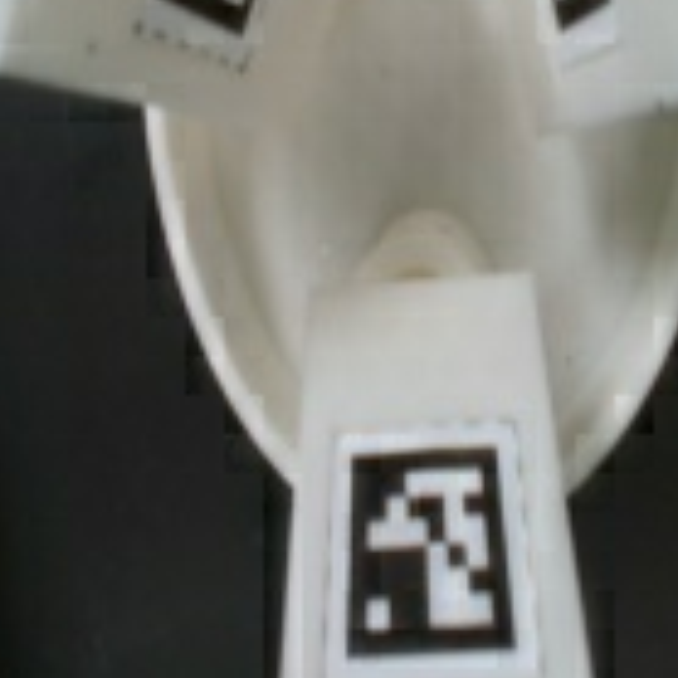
<question>Which object, the spot at pixel <670, 651> or the spot at pixel <26, 670>, has more distance to the camera?</question>
<answer>the spot at pixel <26, 670></answer>
<question>Which object, the spot at pixel <192, 334> or the spot at pixel <309, 202>, has more distance to the camera?</question>
<answer>the spot at pixel <192, 334></answer>
<question>Which object, the spot at pixel <46, 441> or the spot at pixel <275, 421>, has more distance to the camera?</question>
<answer>the spot at pixel <46, 441></answer>
<question>what depth is the spot at pixel <158, 665> at
Answer in inches. A rough figure will do. Spell it out.</question>
<answer>eight inches</answer>
<question>Can you estimate how far the spot at pixel <670, 651> is from the spot at pixel <192, 334>? Answer in inches. A rough figure will do. Spell it out.</question>
<answer>five inches</answer>
<question>How far is the spot at pixel <158, 665> to the spot at pixel <309, 202>? Answer in inches. A rough figure will do. Spell it out.</question>
<answer>three inches</answer>
